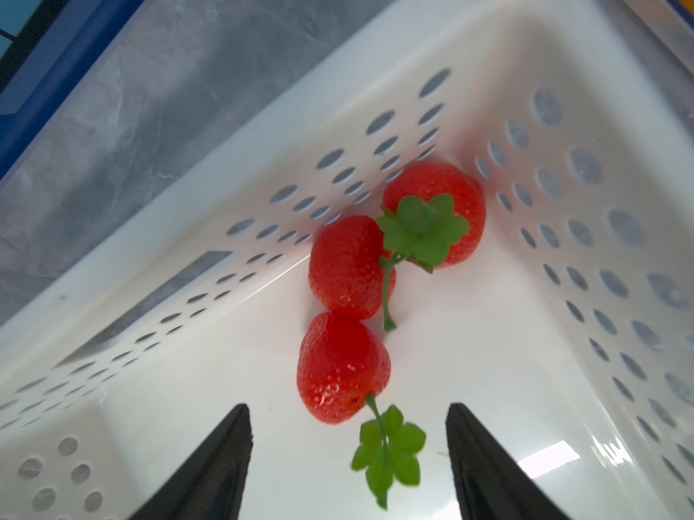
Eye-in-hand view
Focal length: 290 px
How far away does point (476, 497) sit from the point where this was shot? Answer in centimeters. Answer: about 8.0 cm
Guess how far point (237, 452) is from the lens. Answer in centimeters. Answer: about 8.6 cm
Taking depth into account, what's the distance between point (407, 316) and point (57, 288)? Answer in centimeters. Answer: about 12.1 cm
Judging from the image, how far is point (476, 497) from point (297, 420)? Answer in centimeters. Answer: about 9.5 cm
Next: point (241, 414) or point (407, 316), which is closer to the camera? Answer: point (241, 414)
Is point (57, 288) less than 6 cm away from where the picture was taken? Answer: nope
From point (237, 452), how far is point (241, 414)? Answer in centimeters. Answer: about 0.9 cm
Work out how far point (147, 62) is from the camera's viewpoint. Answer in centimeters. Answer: about 16.1 cm
